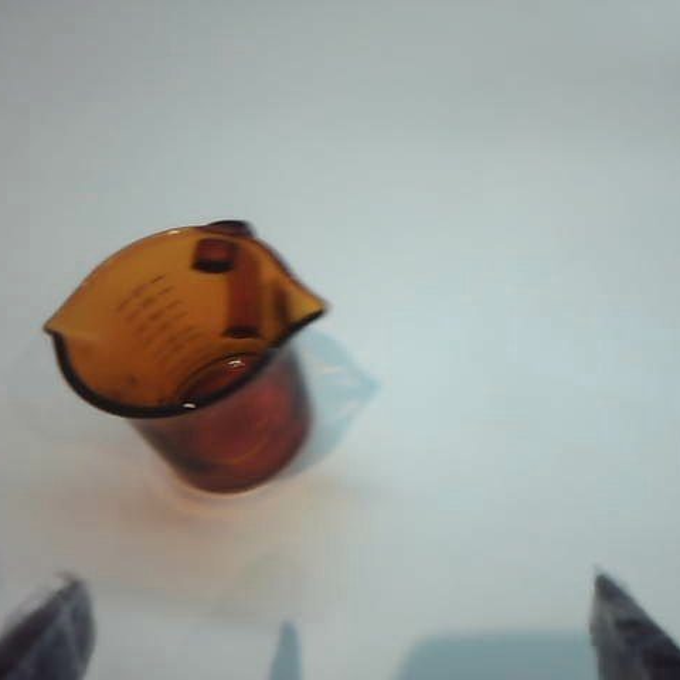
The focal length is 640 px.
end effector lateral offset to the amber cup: 0.062 m left
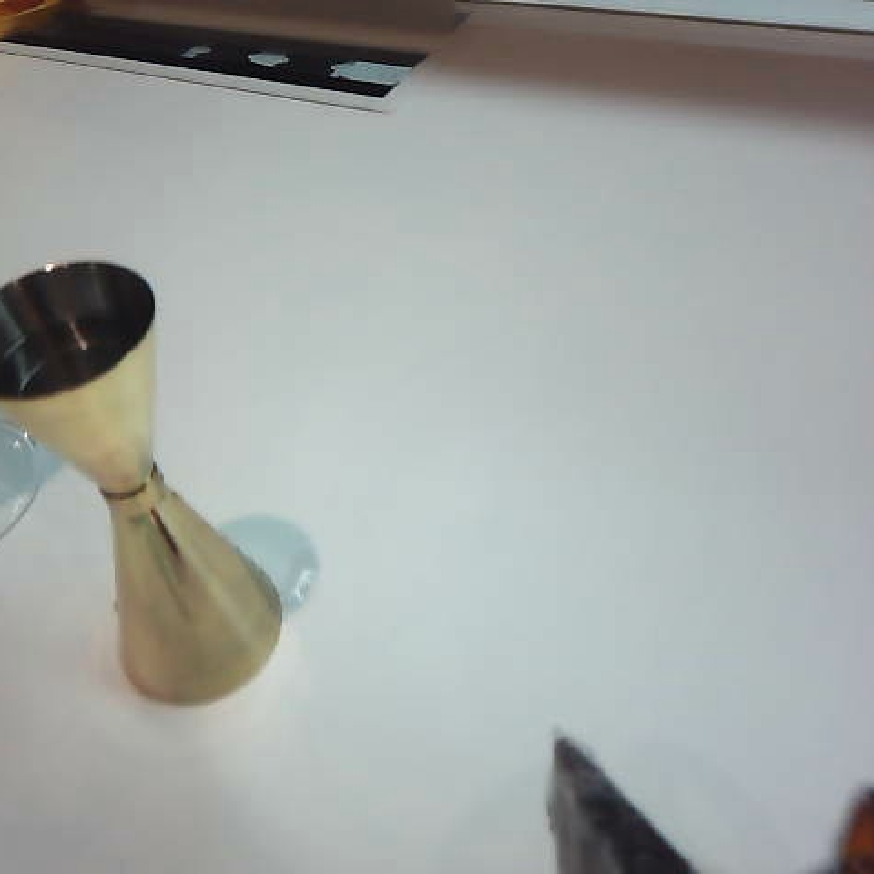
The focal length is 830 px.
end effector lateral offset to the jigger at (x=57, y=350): 0.051 m left
